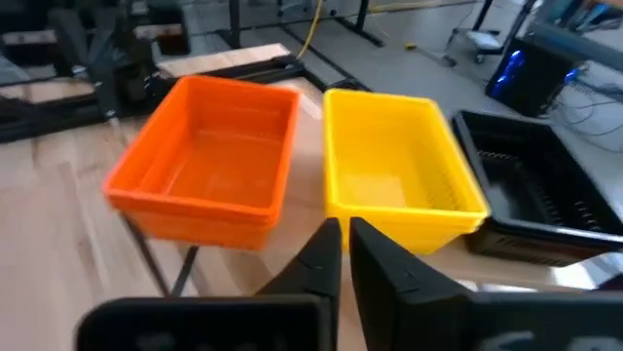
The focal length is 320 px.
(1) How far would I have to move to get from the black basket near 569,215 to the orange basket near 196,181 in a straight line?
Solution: 34.9cm
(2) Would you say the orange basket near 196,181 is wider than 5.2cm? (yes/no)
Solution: yes
